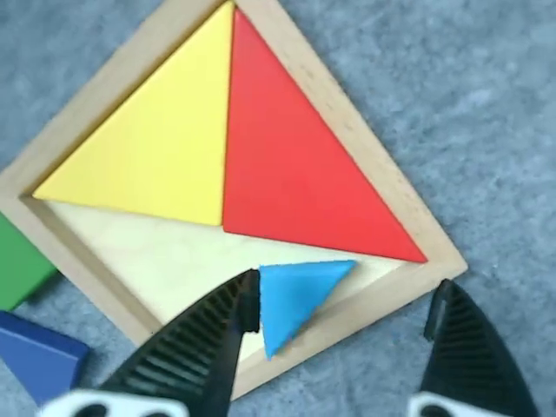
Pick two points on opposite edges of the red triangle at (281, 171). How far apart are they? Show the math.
True size ≈ 4.6 cm
Endpoints: (223, 215), (332, 134)
Size in pixels = √((332 - 223)² + (215 - 134)²) = 136 px
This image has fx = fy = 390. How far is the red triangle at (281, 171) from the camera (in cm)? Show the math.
Distance from the camera = focal length · true size / size in pixels = 390 · 4.6 / 136 = 13.2 cm
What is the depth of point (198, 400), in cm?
7.7
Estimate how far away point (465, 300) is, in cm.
10.6
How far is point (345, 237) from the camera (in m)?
0.130
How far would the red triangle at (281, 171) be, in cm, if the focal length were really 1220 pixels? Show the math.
Distance from the camera = focal length · true size / size in pixels = 1220 · 4.6 / 136 = 41.3 cm
